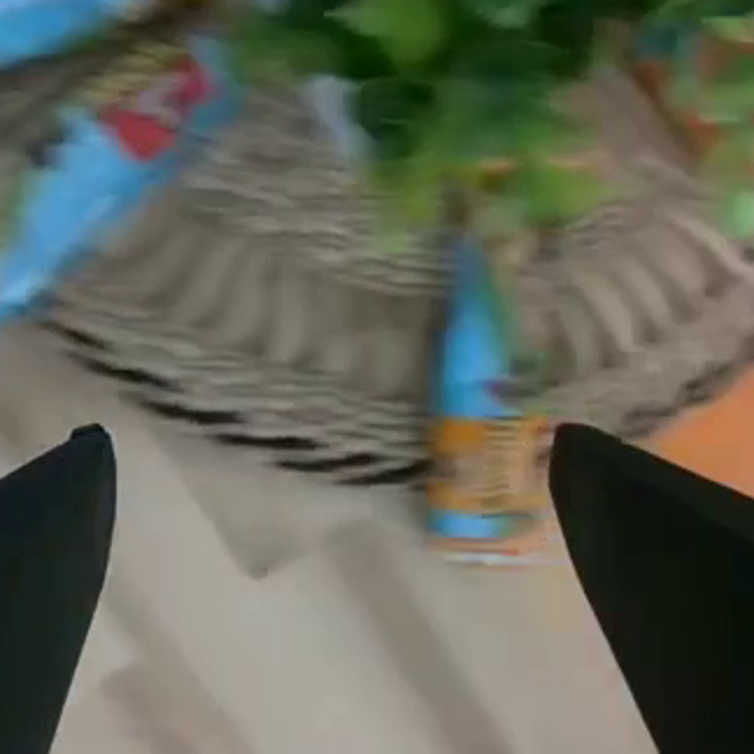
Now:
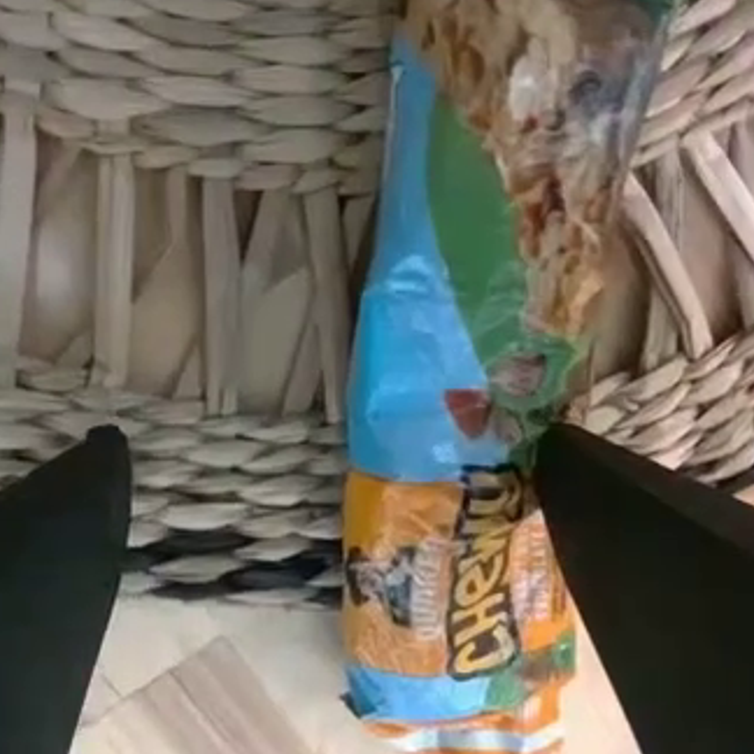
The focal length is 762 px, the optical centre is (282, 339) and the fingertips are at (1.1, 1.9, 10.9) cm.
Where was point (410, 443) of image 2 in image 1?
[466, 404]
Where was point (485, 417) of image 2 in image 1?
[498, 393]
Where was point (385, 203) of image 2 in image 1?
[455, 302]
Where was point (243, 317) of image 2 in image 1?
[384, 349]
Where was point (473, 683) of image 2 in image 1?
[487, 520]
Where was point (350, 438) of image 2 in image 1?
[437, 404]
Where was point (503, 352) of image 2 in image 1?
[509, 363]
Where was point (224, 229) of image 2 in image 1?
[375, 310]
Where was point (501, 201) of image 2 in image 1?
[505, 304]
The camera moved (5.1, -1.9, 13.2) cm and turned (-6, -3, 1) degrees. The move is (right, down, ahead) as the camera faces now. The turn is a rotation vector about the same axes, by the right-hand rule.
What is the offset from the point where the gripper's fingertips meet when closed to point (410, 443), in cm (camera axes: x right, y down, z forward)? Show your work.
In image 1: (466, 404)
Lens distortion: small
Without the rotation = (466, 404) rotated by (6, 3, -1) degrees = (509, 321)
Shift in y = 321 - 443 = -122 px
Pixels from centre = 321 - 339 = -18 px
Depth = (focal length × move down - pixels from centre × move ahead) / shift = (762 × (-1.9) - (-18) × 13.2) / (-122) = (-1447.8 - (-237.6)) / (-122) = -1210.2 / (-122) = 9.9 cm
Right of the camera = (x - centre x) × depth / focal length = (410 - 282) × 9.9 / 762 = 1.7 cm
Down from the camera = (y - centre y) × depth / focal length = (443 - 339) × 9.9 / 762 = 1.4 cm
From the fingertips = (right, down, depth) - fingertips = (1.7, 1.4, 9.9) - (1.1, 1.9, 10.9) = (0.6, -0.5, -1.0) cm
Is that point where the fingertips would close? yes
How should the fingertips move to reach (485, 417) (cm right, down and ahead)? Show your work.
In image 1: (498, 393)
Lens distortion: small
Without the rotation = (498, 393) rotated by (6, 3, -1) degrees = (542, 309)
Shift in y = 309 - 417 = -108 px
Pixels from centre = 309 - 339 = -30 px
Depth = (focal length × move down - pixels from centre × move ahead) / shift = (762 × (-1.9) - (-30) × 13.2) / (-108) = (-1447.8 - (-396)) / (-108) = -1051.8 / (-108) = 9.7 cm
Right of the camera = (x - centre x) × depth / focal length = (485 - 282) × 9.7 / 762 = 2.6 cm
Down from the camera = (y - centre y) × depth / focal length = (417 - 339) × 9.7 / 762 = 1.0 cm
From the fingertips = (right, down, depth) - fingertips = (2.6, 1.0, 9.7) - (1.1, 1.9, 10.9) = (1.5, -0.9, -1.2) cm
Is that point where the fingertips would close? maybe
